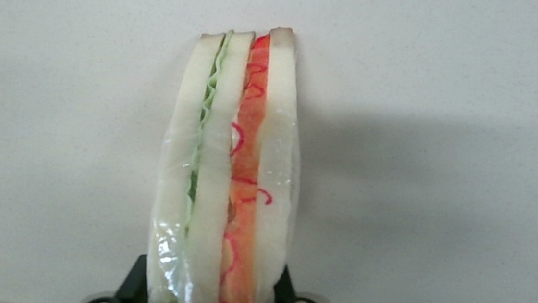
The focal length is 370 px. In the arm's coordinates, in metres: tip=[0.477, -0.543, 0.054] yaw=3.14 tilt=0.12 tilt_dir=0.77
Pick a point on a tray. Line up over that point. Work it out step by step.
Tray: pixel (69, 20)
Where the gripper would land: (214, 272)
Error right in the image ≈ -0.079 m
Error up in the image ≈ 0.110 m
Image right, in the arm's axes = (cos(yaw), sin(yaw)) = (cos(3.14), sin(3.14)) = (-1.000, 0.002)
Image up, in the arm's axes = (-sin(yaw), cos(yaw)) = (-0.002, -1.000)
Move = error right × image right + error up × image up = -0.079 × (-1.000, 0.002) + 0.110 × (-0.002, -1.000) = (0.079, -0.110) m
Goal = tip + move = (0.477, -0.543) + (0.079, -0.110) = (0.556, -0.653) m
Length of the move = √(0.079² + (-0.110)²) = 0.135 m
Lined up already (within 0.02 m)? 0.135 ≥ 0.02, so no
